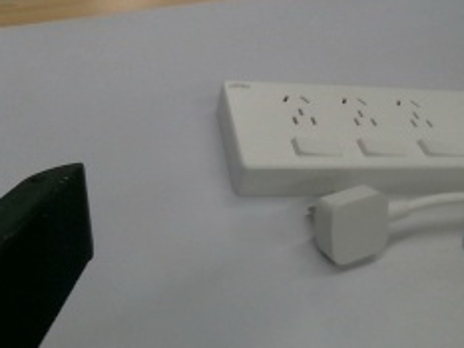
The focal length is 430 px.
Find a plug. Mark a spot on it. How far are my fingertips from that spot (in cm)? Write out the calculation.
Where the fingertips would meet: at (270, 184), depth ≈ 11.4 cm
Plug: at (351, 211), depth ≈ 22.0 cm
Ahead = object depth - fingertip depth = 22.0 - 11.4 = 10.6 cm
Right of the fingertips ≈ 5.0 cm
Down from the fingertips ≈ 2.1 cm
Distance = √(ahead² + right² + down²) = √(10.6² + 5.0² + 2.1²) = 11.9 cm
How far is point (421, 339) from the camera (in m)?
0.207
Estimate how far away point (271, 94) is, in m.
0.299
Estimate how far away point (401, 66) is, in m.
0.413
